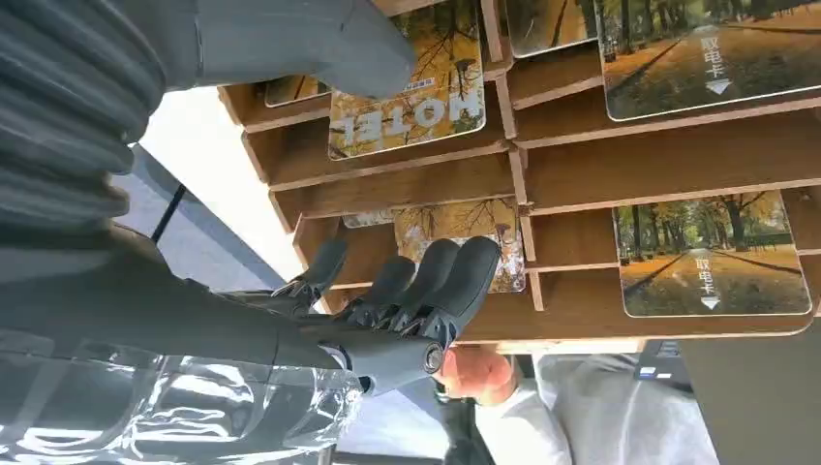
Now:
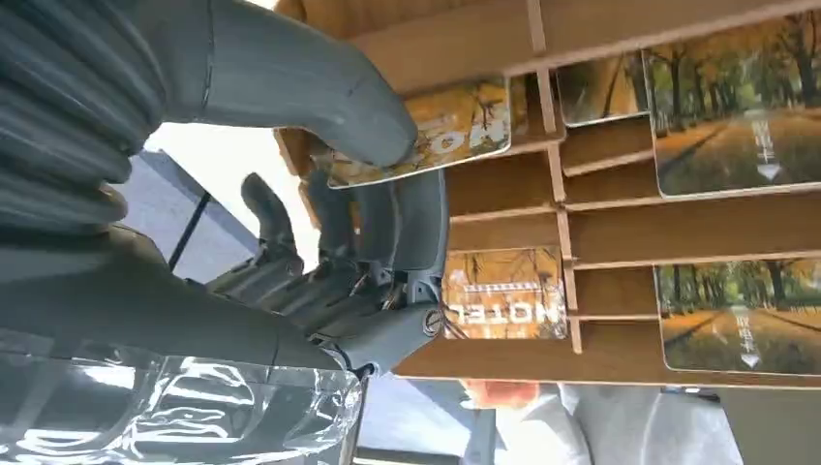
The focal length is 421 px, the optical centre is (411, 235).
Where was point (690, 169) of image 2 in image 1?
[639, 91]
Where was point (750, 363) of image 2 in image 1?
[710, 306]
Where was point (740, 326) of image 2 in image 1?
[700, 269]
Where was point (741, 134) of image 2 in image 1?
[690, 51]
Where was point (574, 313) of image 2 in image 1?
[533, 265]
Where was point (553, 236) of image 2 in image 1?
[508, 184]
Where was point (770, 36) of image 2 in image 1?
out of view
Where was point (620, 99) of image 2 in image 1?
[569, 27]
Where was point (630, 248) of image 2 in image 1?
[587, 191]
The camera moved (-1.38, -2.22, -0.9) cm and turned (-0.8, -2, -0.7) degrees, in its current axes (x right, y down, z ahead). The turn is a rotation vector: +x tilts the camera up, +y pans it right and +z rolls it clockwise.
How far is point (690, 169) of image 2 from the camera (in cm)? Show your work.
In image 1: (639, 91)
Lens distortion: small
With the camera's turn undone = (639, 91) rotated by (0.8, 2, 0.7) degrees = (661, 84)
Parallax in y = 84 - 169 = -85 px
Pixels from centre = 84 - 235 = -151 px
Depth = (focal length · move down - pixels from centre · move ahead) / parallax = (421 · (-2.22) - (-151) · (-0.9)) / (-85) = (-934.62 - 135.9) / (-85) = -1070.52 / (-85) = 12.6 cm
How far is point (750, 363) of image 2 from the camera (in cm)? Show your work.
In image 1: (710, 306)
Lens distortion: small
With the camera's turn undone = (710, 306) rotated by (0.8, 2, 0.7) degrees = (731, 306)
Parallax in y = 306 - 363 = -57 px
Pixels from centre = 306 - 235 = 71 px
Depth = (focal length · move down - pixels from centre · move ahead) / parallax = (421 · (-2.22) - 71 · (-0.9)) / (-57) = (-934.62 - (-63.9)) / (-57) = -870.72 / (-57) = 15.3 cm
